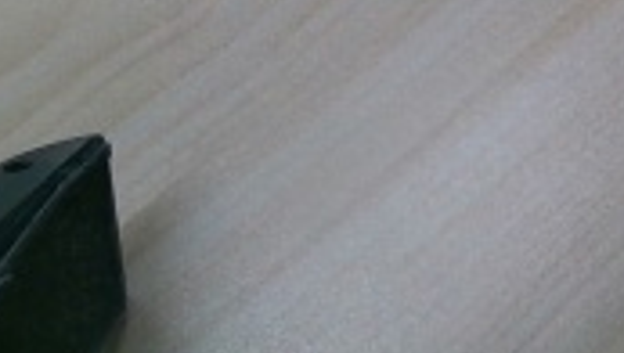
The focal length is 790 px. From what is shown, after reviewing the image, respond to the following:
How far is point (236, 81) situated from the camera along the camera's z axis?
11.7 cm

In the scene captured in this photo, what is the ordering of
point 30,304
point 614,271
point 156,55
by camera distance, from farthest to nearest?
point 156,55
point 614,271
point 30,304

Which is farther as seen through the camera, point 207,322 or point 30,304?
point 207,322

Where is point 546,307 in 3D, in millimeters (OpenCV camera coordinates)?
(30, 17, 99)

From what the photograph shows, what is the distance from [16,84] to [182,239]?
0.036 metres

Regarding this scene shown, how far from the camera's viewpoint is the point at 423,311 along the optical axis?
10.1 centimetres

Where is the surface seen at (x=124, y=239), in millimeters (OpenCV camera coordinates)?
(-25, 8, 109)

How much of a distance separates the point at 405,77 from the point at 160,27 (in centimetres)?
3.9

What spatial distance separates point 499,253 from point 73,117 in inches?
2.51

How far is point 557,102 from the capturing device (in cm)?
11.0

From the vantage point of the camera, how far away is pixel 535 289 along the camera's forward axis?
10.0 centimetres

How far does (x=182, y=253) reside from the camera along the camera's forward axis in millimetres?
108

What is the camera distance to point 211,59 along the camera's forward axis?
11.9cm

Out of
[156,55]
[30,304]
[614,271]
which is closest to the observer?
[30,304]

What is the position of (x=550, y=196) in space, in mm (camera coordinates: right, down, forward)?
(32, 3, 104)

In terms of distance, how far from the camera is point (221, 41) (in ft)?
0.393

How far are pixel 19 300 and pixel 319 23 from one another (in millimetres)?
64

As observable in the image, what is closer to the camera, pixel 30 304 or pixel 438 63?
pixel 30 304

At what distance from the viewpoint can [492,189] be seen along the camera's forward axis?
0.106 meters

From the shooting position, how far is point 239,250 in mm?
107

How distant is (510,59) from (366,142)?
0.025 metres

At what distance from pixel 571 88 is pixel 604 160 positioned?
12mm
